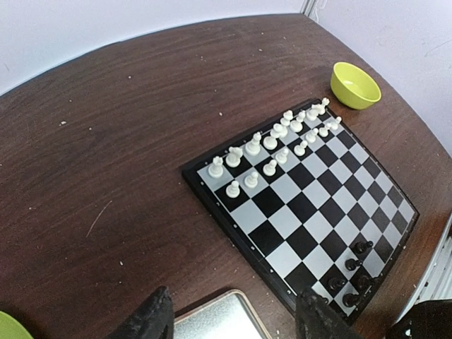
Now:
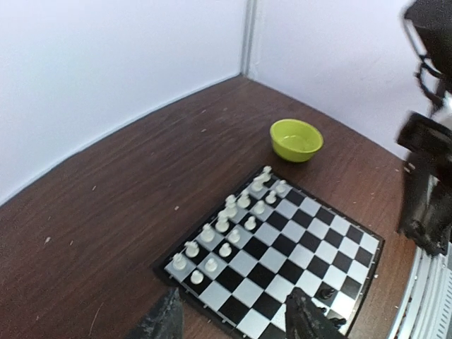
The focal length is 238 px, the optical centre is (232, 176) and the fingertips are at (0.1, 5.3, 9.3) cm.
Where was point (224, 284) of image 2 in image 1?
[261, 207]
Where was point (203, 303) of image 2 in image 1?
[233, 221]
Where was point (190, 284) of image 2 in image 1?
[223, 196]
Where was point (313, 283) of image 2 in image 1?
[351, 232]
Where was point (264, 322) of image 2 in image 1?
[296, 260]
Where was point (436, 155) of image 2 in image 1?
out of view
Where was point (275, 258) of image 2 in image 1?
[319, 192]
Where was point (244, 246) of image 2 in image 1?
[290, 171]
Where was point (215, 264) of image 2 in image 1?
[256, 181]
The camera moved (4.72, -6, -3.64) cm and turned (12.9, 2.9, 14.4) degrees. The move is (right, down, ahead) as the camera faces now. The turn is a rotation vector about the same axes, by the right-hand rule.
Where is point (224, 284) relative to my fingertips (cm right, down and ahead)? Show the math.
Same point in image 1: (261, 207)
Lens distortion: small
Corrected for the turn = (261, 207) rotated by (-12.9, -2.9, -14.4) degrees = (264, 256)
Shift in x = 264 - 224 = 40 px
Pixels from centre = 264 - 232 = 32 px
Depth = (focal length * move right - pixels from centre * move ahead) / shift = (238 * 4.72 - 32 * (-3.64)) / 40 = (1123.36 - (-116.48)) / 40 = 1239.84 / 40 = 31.0 cm
Right of the camera: about -1.1 cm
Down from the camera: about 15.2 cm
From the fingertips = (right, down, depth) - fingertips = (-1.1, 15.2, 31.0) - (0.1, 5.3, 9.3) = (-1.2, 9.9, 21.7) cm
If I closed now, would that point be between the fingertips? no
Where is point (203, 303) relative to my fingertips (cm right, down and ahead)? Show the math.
Same point in image 1: (233, 221)
Lens distortion: too large to triangulate
Depth by eye: about 28.3 cm
Right of the camera: about -3.9 cm
Down from the camera: about 16.8 cm
From the fingertips = (right, down, depth) - fingertips = (-3.9, 16.8, 28.3) - (0.1, 5.3, 9.3) = (-4.0, 11.5, 19.0) cm
If I closed now, would that point be between the fingertips? no
